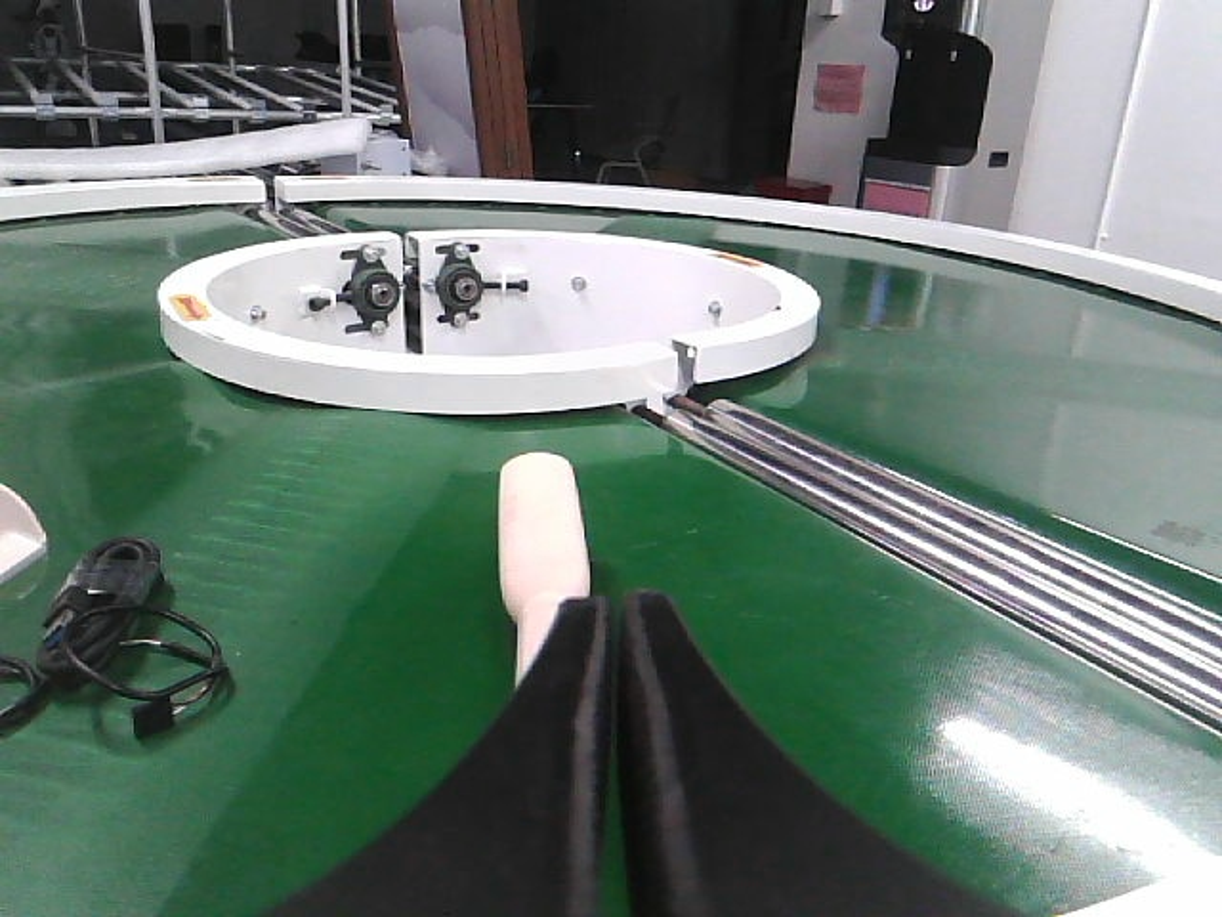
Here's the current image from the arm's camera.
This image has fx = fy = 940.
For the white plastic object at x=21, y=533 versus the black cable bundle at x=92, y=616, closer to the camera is the black cable bundle.
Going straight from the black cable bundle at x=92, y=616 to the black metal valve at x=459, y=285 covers thirty-two inches.
